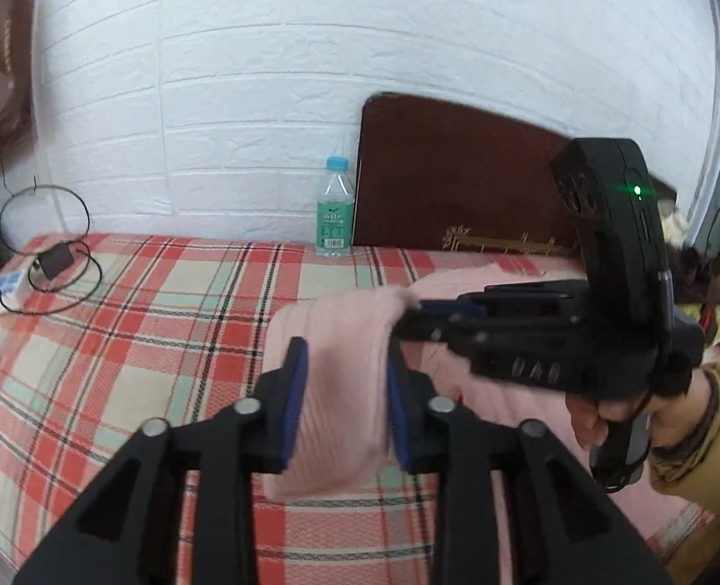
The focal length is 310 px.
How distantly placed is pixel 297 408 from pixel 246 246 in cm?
44.8

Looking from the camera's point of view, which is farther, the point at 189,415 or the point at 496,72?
the point at 496,72

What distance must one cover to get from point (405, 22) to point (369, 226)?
32.4 centimetres

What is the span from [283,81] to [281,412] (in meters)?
0.437

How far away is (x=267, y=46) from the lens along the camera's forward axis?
1.047 ft

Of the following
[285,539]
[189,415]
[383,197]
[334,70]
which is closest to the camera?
[285,539]

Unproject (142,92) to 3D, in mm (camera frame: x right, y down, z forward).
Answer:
(-344, -316, 326)

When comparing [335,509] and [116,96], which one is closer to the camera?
[335,509]

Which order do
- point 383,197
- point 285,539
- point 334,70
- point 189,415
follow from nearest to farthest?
point 285,539
point 189,415
point 334,70
point 383,197

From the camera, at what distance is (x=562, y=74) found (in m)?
0.342

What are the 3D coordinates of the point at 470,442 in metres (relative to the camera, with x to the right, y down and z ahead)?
(0.028, 0.038, 0.069)

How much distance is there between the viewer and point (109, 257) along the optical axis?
0.421m

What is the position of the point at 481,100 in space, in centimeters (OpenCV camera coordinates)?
(19.0, -28.8, 38.2)

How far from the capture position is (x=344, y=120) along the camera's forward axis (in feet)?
1.296

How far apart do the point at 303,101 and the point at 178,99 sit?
0.201 meters

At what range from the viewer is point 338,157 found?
42.1 cm

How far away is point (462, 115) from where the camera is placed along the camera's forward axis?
38.9cm

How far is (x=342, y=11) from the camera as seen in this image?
0.293 m

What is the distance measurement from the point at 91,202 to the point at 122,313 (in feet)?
0.984

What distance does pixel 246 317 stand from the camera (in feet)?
1.219

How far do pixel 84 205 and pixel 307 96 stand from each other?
494mm

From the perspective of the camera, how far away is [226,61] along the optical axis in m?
0.325
